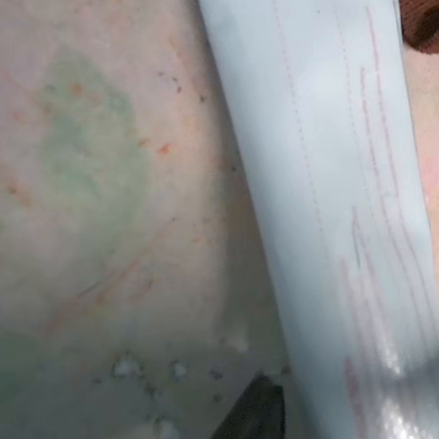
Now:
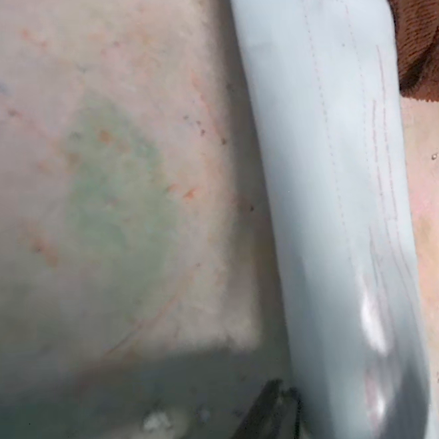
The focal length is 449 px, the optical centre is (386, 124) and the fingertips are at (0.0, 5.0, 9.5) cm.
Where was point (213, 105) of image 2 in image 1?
[190, 62]
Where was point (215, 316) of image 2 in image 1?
[191, 273]
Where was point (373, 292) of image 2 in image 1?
[353, 274]
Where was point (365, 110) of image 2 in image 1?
[349, 79]
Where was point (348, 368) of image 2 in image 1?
[323, 342]
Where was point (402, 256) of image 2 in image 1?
[405, 236]
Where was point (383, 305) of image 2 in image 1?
[367, 289]
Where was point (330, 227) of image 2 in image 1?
[298, 204]
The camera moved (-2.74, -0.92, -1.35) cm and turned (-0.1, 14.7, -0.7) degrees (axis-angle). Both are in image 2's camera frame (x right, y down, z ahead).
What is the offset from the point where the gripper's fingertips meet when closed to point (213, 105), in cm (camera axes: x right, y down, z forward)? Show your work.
In image 1: (190, 62)
Lens distortion: small
Without the rotation = (190, 62) rotated by (0.1, -14.7, 0.7) degrees = (33, 47)
Shift in x = 33 − 213 = -180 px
Pixels from centre = 33 − 386 = -353 px
Depth = (focal length × move right − pixels from centre × move ahead) ÷ shift = (449 × (-2.74) − (-353) × (-1.35)) ÷ (-180) = (-1230.26 − 476.55) ÷ (-180) = -1706.81 ÷ (-180) = 9.5 cm
Right of the camera = (x − centre x) × depth ÷ focal length = (213 − 386) × 9.5 ÷ 449 = -3.7 cm
Down from the camera = (y − centre y) × depth ÷ focal length = (105 − 124) × 9.5 ÷ 449 = -0.4 cm
From the fingertips = (right, down, depth) − fingertips = (-3.7, -0.4, 9.5) − (0.0, 5.0, 9.5) = (-3.7, -5.4, 0.0) cm
If I closed now, would that point be between the fingertips? no
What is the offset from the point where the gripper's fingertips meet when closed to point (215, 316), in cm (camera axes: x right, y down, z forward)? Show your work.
In image 1: (191, 273)
Lens distortion: small
Without the rotation = (191, 273) rotated by (0.1, -14.7, 0.7) degrees = (31, 293)
Shift in x = 31 − 215 = -184 px
Pixels from centre = 31 − 386 = -355 px
Depth = (focal length × move right − pixels from centre × move ahead) ÷ shift = (449 × (-2.74) − (-355) × (-1.35)) ÷ (-184) = (-1230.26 − 479.25) ÷ (-184) = -1709.51 ÷ (-184) = 9.3 cm
Right of the camera ≈ -3.5 cm
Down from the camera ≈ 3.7 cm
From the fingertips = (right, down, depth) − fingertips = (-3.5, 3.7, 9.3) − (0.0, 5.0, 9.5) = (-3.5, -1.3, -0.2) cm
If I closed now, would that point be between the fingertips? maybe
